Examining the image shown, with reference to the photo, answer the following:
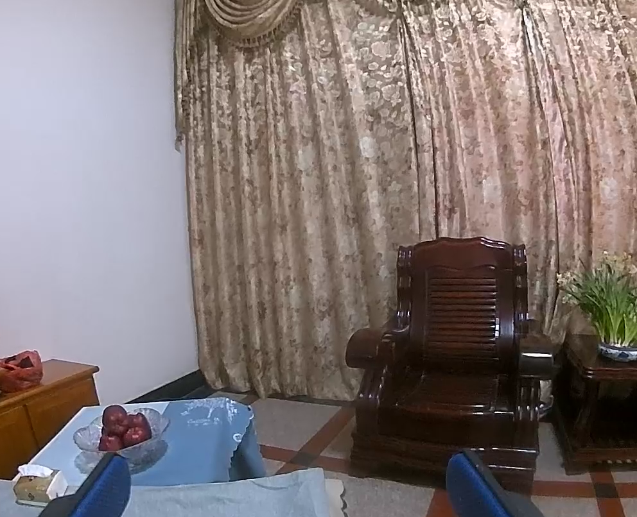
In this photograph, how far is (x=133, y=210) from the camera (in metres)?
2.43

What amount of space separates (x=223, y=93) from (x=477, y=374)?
99.88 inches

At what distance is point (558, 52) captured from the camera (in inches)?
71.77

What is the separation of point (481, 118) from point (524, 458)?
1.78m

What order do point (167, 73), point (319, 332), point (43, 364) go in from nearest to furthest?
point (43, 364)
point (319, 332)
point (167, 73)

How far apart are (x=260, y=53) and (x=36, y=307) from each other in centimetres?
225.7

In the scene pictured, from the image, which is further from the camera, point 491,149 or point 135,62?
point 135,62

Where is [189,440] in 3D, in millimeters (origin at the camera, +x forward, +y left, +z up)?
(976, 363, -500)

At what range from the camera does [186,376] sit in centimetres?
271.9

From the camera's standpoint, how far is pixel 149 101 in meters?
2.61

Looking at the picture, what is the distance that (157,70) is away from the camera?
8.811 feet

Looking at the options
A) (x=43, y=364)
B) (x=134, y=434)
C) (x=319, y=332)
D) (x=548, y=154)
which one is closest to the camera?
(x=134, y=434)

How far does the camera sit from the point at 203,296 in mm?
2864

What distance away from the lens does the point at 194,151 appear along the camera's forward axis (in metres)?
2.88

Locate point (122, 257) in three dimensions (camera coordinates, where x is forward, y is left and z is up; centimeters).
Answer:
(230.7, 123.4, 4.8)

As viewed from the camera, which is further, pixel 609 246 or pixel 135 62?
pixel 135 62

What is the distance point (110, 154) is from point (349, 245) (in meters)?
1.65

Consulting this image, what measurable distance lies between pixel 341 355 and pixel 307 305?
0.39 meters

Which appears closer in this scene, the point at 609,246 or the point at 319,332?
the point at 609,246

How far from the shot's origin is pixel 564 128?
1.83 metres

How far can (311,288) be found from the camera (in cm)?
254.6

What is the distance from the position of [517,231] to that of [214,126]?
2.17 metres

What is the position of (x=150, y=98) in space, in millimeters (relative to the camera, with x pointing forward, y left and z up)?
(2618, 1206, 1265)
